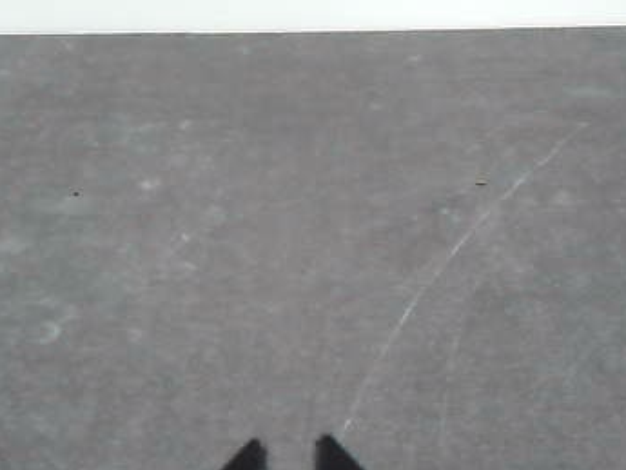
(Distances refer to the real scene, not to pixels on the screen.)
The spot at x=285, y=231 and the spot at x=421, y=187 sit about 3.6 inches from each other.
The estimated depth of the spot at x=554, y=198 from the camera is 18.0 inches.
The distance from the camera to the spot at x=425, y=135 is 20.8 inches.
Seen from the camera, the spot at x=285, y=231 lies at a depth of 16.5 inches.
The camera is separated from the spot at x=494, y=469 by 11.1 inches.
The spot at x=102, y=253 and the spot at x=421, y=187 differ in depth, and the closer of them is the spot at x=102, y=253.
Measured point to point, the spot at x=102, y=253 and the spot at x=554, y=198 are 9.6 inches apart.
